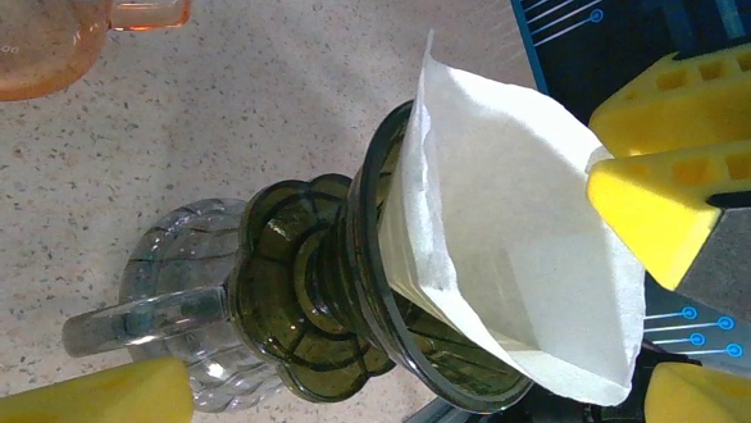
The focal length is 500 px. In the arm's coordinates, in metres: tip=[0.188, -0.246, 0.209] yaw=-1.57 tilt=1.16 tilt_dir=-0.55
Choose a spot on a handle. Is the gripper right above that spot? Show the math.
Handle: pixel (141, 321)
Where the gripper would land: (66, 404)
Error right in the image ~ -0.003 m
Error up in the image ~ 0.027 m
Image right, in the arm's axes = (cos(yaw), sin(yaw)) = (cos(-1.57), sin(-1.57)) = (0.001, -1.000)
Image up, in the arm's axes = (-sin(yaw), cos(yaw)) = (1.000, 0.001)
Move = error right * image right + error up * image up = -0.003 * (0.001, -1.000) + 0.027 * (1.000, 0.001) = (0.027, 0.003) m
Goal = tip + move = (0.188, -0.246) + (0.027, 0.003) = (0.215, -0.243) m
Distance to move = sqrt(0.027**2 + 0.003**2) = 0.027 m
Lined up (within 0.02 m)? 0.027 >= 0.02, so no
